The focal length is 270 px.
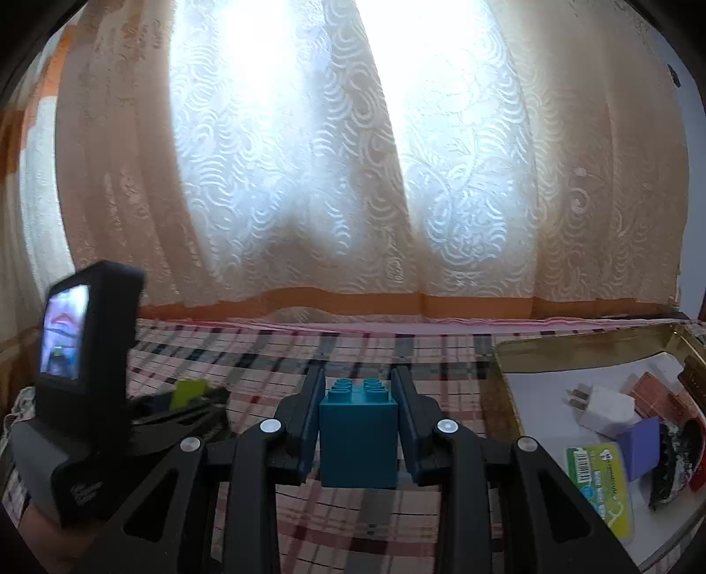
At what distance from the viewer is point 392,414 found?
97 mm

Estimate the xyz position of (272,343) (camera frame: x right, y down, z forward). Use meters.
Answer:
(-0.099, 0.047, 0.311)

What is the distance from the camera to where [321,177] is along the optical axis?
260 millimetres

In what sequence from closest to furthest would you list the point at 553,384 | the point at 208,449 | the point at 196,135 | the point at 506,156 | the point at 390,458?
the point at 208,449
the point at 390,458
the point at 553,384
the point at 506,156
the point at 196,135

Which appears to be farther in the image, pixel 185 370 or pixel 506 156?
pixel 185 370

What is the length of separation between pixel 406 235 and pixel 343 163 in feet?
0.324

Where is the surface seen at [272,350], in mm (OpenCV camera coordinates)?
(-96, 53, 300)

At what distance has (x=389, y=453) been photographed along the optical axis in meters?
0.096

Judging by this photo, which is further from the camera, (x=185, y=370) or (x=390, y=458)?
(x=185, y=370)

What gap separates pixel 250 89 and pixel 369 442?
1.221 ft

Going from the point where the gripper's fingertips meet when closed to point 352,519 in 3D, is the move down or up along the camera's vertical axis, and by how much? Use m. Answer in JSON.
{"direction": "down", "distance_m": 0.095}

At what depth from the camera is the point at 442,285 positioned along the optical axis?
300 mm

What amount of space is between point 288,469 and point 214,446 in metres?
0.027

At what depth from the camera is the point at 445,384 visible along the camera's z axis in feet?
0.740

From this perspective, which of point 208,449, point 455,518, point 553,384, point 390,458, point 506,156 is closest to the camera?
point 455,518

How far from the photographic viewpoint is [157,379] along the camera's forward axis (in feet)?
0.850

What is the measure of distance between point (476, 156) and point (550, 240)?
0.436 feet

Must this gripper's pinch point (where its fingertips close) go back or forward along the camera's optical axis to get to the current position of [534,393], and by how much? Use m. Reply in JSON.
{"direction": "forward", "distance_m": 0.049}

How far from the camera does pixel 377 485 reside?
97mm

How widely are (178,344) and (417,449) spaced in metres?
0.377

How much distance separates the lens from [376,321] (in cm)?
32.1

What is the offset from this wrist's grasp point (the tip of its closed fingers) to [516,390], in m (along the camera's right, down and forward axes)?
(0.128, 0.033, 0.055)

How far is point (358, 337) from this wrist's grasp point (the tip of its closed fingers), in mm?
174

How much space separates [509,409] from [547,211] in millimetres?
231

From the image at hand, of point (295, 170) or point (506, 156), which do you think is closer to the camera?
point (506, 156)

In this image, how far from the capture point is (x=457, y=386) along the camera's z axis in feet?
0.725

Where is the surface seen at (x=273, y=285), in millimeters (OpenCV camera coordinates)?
(-116, -26, 366)
